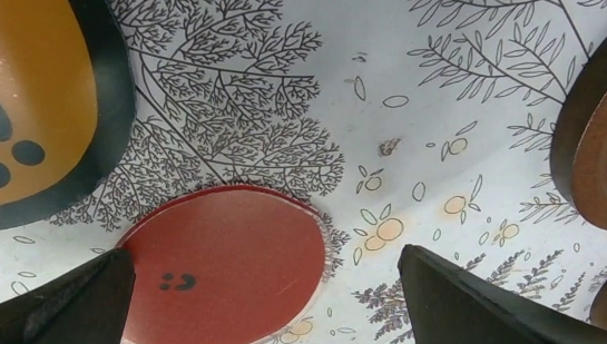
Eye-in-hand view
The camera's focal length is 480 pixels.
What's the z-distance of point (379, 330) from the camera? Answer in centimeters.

21.3 centimeters

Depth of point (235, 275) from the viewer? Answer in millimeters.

165 millimeters

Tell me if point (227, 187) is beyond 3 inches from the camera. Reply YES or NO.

YES

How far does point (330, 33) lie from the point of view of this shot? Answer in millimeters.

120 millimeters

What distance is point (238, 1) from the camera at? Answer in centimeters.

11.0 centimeters

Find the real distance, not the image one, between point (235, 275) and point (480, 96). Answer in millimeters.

97 millimeters

